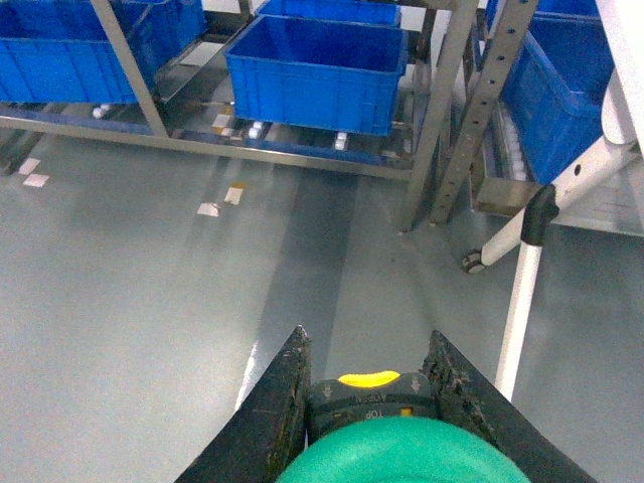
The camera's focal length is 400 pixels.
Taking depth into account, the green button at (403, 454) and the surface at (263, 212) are 120.0 centimeters apart.
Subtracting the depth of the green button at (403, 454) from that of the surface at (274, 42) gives 112.9 centimeters.
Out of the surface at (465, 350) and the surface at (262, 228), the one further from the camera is the surface at (262, 228).
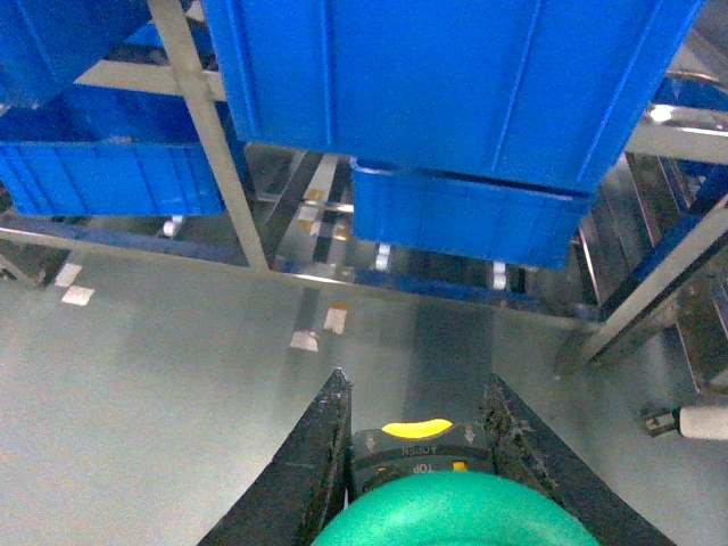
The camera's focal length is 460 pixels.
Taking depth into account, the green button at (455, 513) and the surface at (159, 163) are 92.0 centimeters apart.
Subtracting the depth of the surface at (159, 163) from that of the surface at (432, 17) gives -55.4 centimeters.
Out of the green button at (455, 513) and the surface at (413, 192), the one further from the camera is the surface at (413, 192).
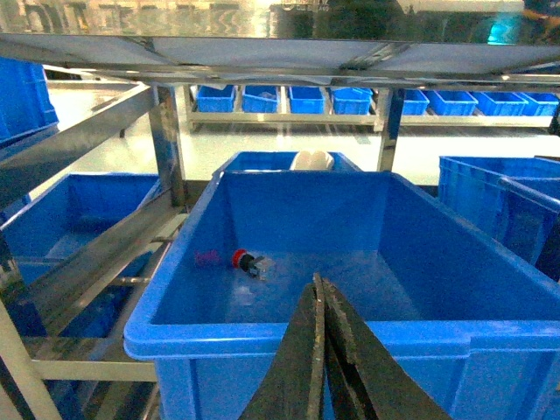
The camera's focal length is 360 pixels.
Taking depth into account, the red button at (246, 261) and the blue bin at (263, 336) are 41.6 centimeters apart.
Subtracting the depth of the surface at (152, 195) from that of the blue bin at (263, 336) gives -88.0 centimeters.
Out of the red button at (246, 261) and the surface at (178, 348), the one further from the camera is the red button at (246, 261).
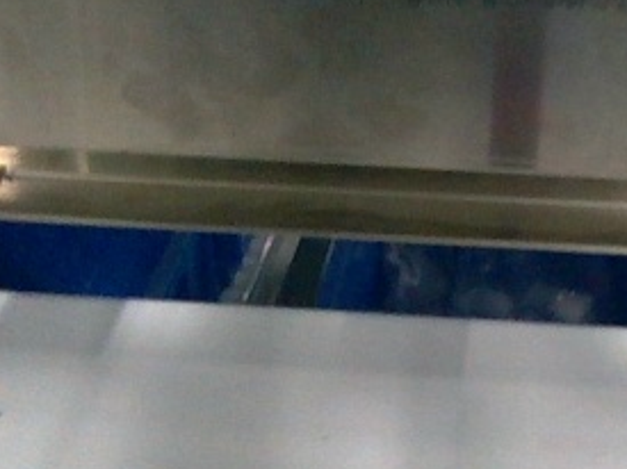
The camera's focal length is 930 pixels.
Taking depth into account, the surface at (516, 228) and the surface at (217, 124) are 10.5 centimeters apart.
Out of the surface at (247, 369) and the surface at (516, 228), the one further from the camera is the surface at (247, 369).
